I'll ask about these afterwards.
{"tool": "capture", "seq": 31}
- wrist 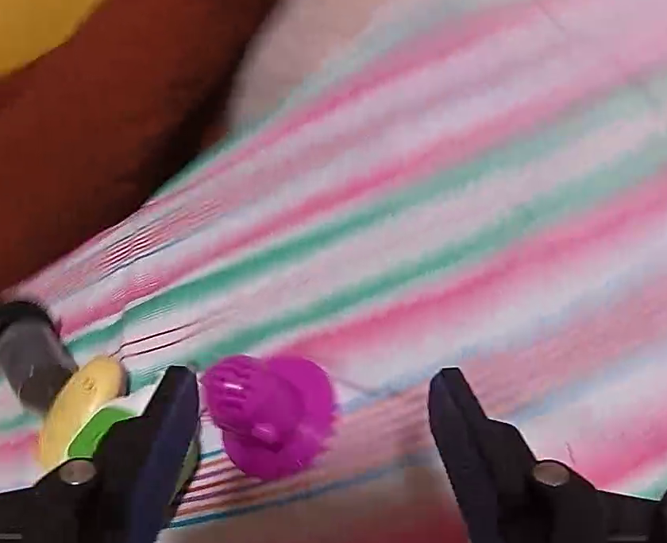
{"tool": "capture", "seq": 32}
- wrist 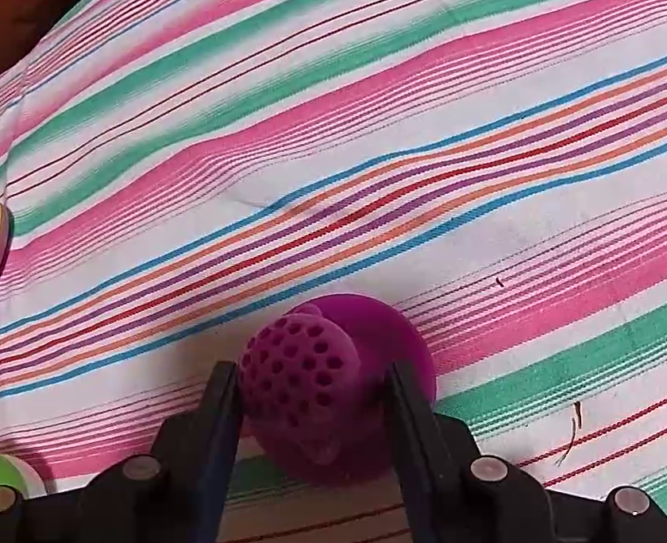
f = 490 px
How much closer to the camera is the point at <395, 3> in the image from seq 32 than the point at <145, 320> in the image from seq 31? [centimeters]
8.3cm

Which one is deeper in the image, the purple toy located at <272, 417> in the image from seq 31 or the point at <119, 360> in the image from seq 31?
the point at <119, 360> in the image from seq 31

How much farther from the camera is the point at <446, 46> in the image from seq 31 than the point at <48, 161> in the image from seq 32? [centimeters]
8.7cm

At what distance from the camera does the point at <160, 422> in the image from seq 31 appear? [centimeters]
9.2cm

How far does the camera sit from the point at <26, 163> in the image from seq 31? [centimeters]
38.3cm

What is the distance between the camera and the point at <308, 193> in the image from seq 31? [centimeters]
27.1cm

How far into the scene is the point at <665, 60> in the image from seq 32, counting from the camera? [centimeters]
13.8cm

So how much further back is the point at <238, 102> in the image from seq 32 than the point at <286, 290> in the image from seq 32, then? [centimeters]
3.1cm

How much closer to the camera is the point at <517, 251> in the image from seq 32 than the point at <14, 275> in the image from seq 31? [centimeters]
28.5cm

